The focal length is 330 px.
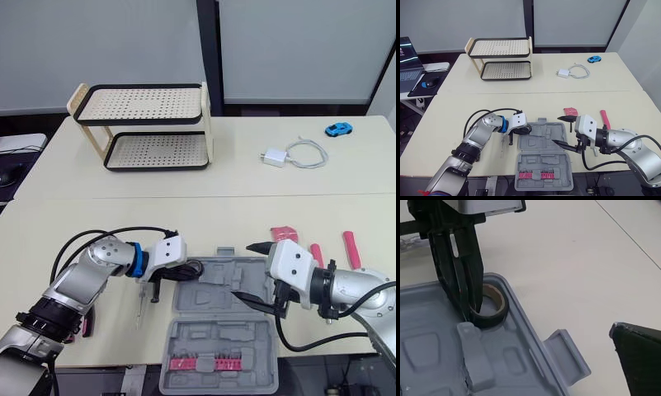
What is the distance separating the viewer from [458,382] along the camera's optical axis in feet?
0.770

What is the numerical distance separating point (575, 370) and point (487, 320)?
0.077 metres

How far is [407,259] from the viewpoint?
31.2cm

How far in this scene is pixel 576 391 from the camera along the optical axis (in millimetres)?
265

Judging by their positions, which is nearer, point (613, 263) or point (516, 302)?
point (516, 302)

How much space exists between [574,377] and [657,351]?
0.160 m

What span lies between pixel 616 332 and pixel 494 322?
170 millimetres

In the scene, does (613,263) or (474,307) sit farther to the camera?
(613,263)

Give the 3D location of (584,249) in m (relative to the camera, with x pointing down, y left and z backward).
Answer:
(-0.055, -0.060, -0.393)

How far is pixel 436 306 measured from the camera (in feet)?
0.894

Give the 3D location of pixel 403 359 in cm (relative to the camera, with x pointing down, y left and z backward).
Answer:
(4.6, 9.5, -23.4)

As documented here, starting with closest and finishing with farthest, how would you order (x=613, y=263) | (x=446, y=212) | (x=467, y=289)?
(x=446, y=212) < (x=467, y=289) < (x=613, y=263)

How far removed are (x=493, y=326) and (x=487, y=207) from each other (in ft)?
0.349

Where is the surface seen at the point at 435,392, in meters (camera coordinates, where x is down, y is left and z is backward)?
(0.067, 0.067, -0.225)

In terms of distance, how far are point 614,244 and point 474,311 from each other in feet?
0.736

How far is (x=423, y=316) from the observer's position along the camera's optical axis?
0.861 ft

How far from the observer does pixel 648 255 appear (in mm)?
415

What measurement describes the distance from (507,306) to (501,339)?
0.029 meters

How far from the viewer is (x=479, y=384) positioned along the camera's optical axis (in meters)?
0.228

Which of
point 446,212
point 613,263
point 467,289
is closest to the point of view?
point 446,212

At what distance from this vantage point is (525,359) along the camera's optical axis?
0.259 meters

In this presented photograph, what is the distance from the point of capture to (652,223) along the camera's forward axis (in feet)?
1.528
